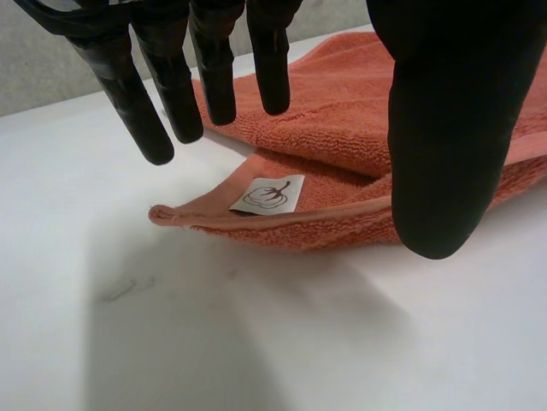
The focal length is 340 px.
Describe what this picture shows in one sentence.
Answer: A black robotic hand hovers over an orange-red terry towel with a small white label, lying on a white surface.
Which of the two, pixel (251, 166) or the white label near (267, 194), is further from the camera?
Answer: pixel (251, 166)
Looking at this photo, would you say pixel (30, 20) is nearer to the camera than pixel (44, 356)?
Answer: no
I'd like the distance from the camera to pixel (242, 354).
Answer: 4.8 in
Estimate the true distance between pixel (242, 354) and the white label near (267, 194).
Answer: 3.9 in
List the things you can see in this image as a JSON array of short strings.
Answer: ["black robotic hand", "orange-red towel", "white label with a dark drawing", "white surface", "grey background surface"]
